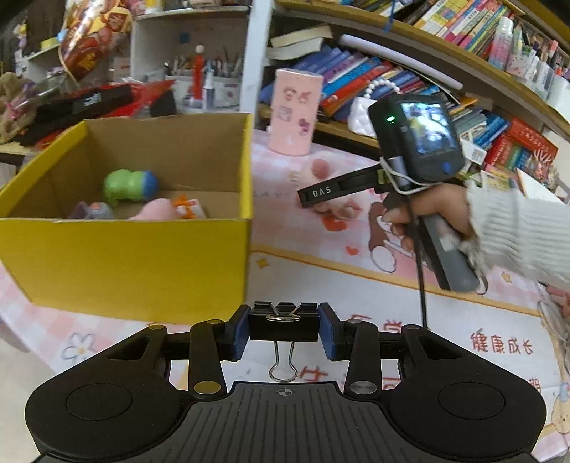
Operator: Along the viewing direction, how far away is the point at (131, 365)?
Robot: Approximately 0.063 m.
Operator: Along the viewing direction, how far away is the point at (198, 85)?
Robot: Approximately 0.533 m.
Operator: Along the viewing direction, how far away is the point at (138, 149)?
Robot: Approximately 0.300 m.
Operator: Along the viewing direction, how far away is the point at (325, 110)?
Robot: Approximately 0.589 m.
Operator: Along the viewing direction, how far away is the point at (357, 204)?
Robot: Approximately 0.402 m.
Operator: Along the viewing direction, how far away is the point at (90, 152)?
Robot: Approximately 0.284 m.
